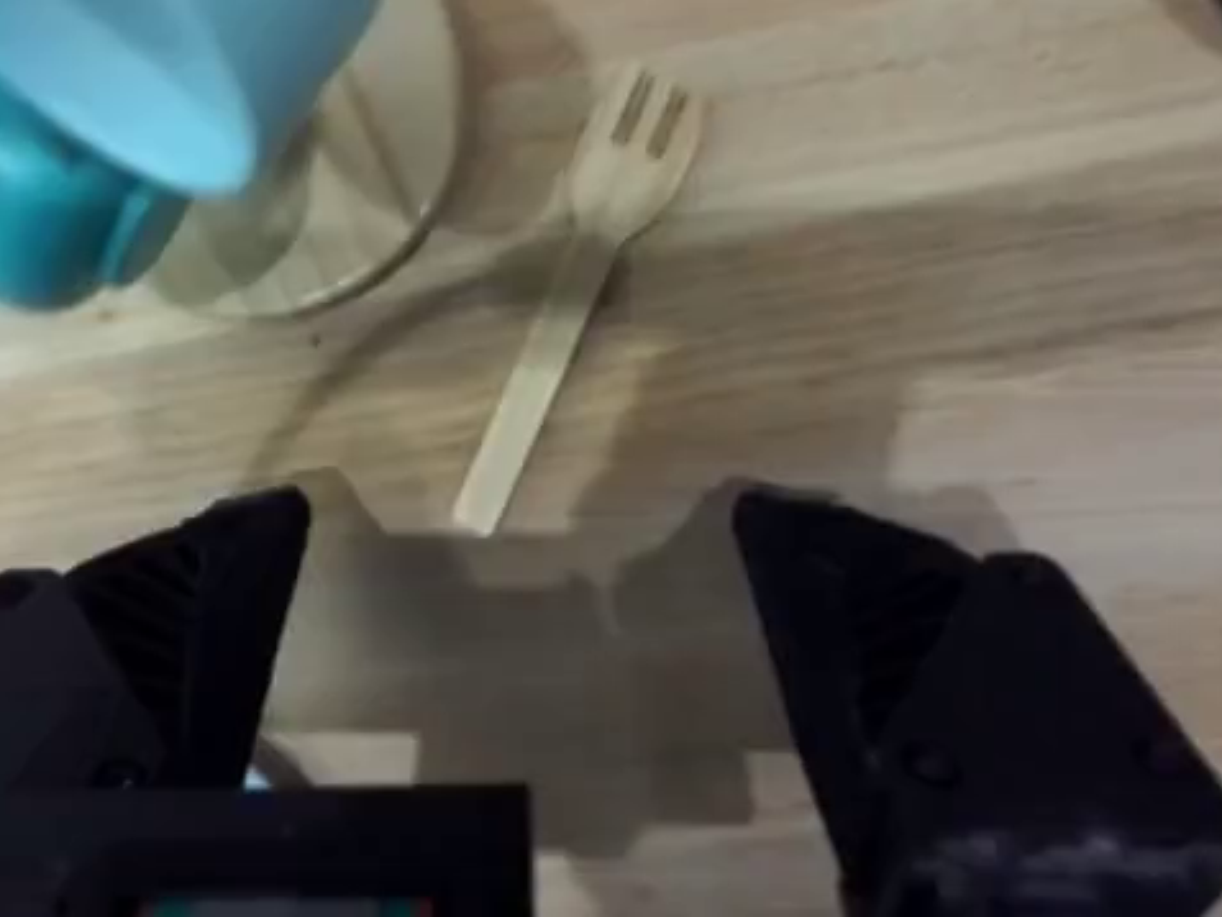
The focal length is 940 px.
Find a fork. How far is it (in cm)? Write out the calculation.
Location: (636, 149)
Edge pixels: (472, 532), (665, 82)
Size in pixels = √((665 - 472)² + (532 - 82)²) = 490 px
Physical size ≈ 11.3 cm
Distance = focal length · physical size / size in pixels = 940 · 11.3 / 490 = 21.7 cm
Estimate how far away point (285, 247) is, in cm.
21.7
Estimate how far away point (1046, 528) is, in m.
0.205
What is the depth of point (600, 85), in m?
0.217
